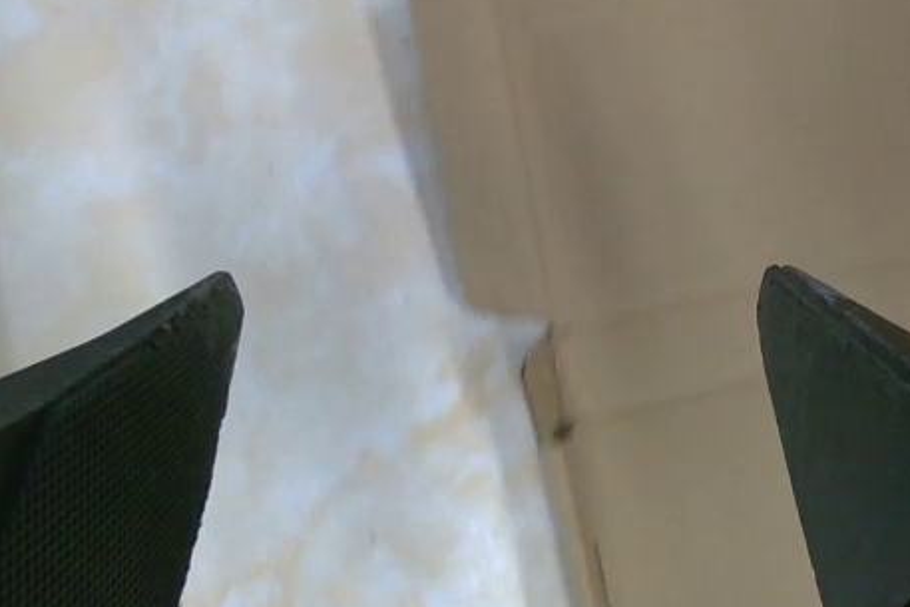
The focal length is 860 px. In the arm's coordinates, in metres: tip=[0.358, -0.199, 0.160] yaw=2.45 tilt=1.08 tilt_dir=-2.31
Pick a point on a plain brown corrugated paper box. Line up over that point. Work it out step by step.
Plain brown corrugated paper box: at (785, 48)
Going straight down, the gripper lands at: (468, 322)
Error right in the image: about 0.105 m
Error up in the image: about 0.091 m
Image right, in the arm's axes = (cos(yaw), sin(yaw)) = (cos(2.45), sin(2.45)) = (-0.770, 0.638)
Image up, in the arm's axes = (-sin(yaw), cos(yaw)) = (-0.638, -0.770)
Move = error right * image right + error up * image up = 0.105 * (-0.770, 0.638) + 0.091 * (-0.638, -0.770) = (-0.139, -0.003) m
Target = tip + move = (0.358, -0.199) + (-0.139, -0.003) = (0.219, -0.202) m
Distance to move = sqrt((-0.139)^2 + (-0.003)^2) = 0.139 m
Lined up before the move (within 0.02 m)? 0.139 >= 0.02, so no
